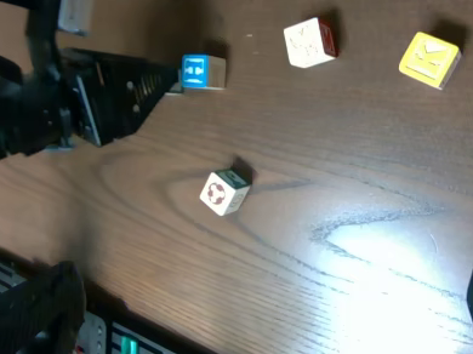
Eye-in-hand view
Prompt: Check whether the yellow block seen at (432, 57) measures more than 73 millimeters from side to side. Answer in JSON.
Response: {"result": false}

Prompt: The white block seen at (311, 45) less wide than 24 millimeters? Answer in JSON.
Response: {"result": false}

